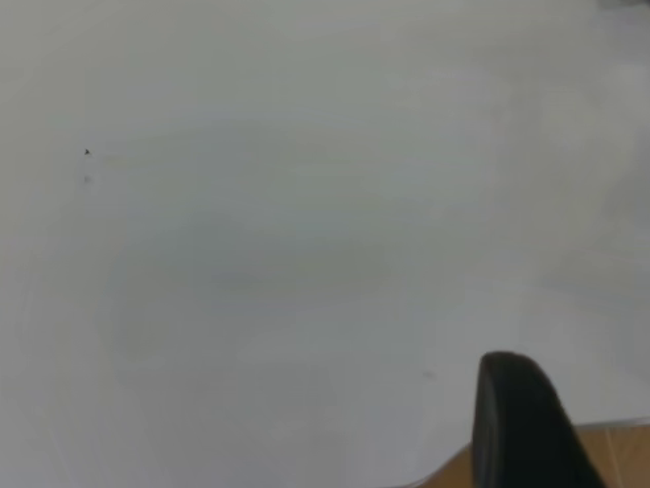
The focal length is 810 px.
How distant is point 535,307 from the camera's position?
49.9 cm

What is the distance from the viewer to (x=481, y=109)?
55.9 cm

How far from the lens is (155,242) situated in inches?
20.37

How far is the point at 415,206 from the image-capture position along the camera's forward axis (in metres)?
0.53

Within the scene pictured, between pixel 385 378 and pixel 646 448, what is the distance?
3.769 ft

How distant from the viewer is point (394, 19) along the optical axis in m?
0.59

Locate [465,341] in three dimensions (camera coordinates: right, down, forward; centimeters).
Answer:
(8.4, 5.9, 49.0)

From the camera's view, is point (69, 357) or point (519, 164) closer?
point (69, 357)

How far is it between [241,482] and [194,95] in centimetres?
26.4

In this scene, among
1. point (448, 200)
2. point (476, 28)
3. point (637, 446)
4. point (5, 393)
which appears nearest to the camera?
point (5, 393)

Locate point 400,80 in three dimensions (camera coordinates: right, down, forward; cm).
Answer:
(5.3, -11.6, 56.9)

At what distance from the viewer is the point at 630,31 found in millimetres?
586

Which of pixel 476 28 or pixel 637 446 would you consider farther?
pixel 637 446

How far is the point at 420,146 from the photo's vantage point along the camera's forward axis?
0.55 m

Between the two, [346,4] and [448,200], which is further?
[346,4]

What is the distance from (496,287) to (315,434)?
143mm

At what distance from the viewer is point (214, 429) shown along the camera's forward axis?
0.47 metres

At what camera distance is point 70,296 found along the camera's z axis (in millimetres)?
502

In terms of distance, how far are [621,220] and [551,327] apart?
0.09 meters

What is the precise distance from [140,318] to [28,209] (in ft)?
0.36

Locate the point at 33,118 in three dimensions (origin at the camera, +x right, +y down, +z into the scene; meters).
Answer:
(-0.201, -0.087, 0.556)

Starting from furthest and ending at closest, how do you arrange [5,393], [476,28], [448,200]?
[476,28]
[448,200]
[5,393]

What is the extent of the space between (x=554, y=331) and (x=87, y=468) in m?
0.28
